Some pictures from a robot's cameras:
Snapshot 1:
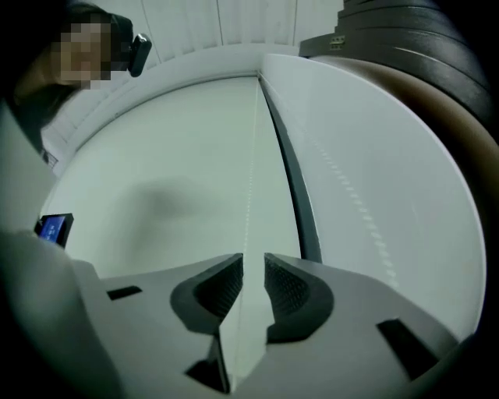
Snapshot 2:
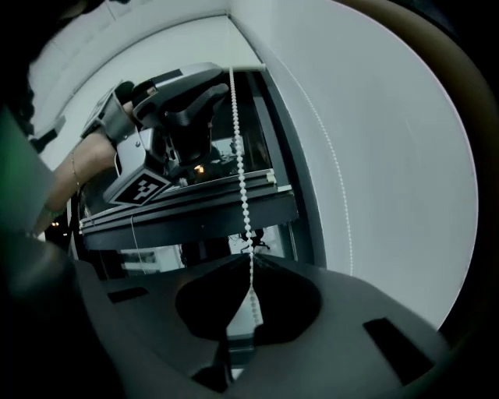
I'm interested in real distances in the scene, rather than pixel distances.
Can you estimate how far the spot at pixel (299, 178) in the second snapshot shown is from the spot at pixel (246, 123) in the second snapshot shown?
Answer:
0.201m
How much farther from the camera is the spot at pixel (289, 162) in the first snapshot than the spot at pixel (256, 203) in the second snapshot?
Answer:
0.061m
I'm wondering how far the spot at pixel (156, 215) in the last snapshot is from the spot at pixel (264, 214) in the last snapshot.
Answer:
0.269m
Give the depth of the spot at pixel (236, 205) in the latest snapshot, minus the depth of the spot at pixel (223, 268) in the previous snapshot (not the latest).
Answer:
0.195m
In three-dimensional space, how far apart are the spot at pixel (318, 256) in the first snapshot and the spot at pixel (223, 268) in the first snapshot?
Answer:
0.233m
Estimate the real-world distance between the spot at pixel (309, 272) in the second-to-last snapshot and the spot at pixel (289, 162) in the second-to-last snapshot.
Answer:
0.325m
